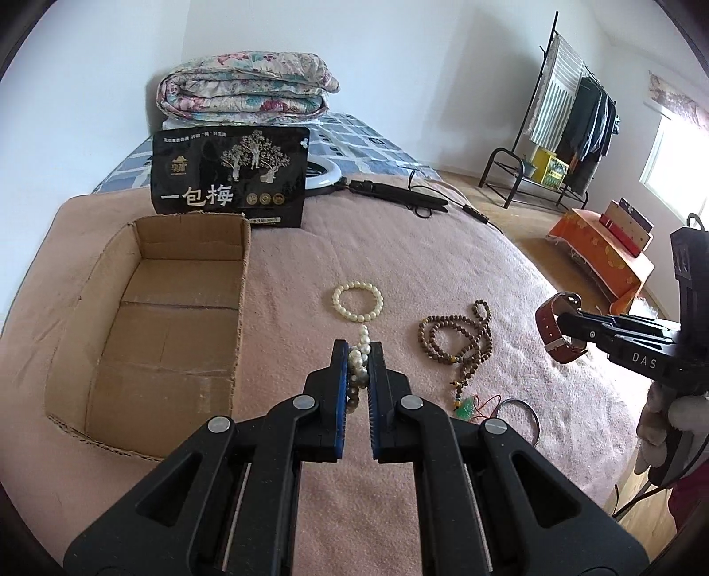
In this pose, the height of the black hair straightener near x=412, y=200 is 1.1 inches.
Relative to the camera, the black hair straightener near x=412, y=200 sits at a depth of 21.1 inches.
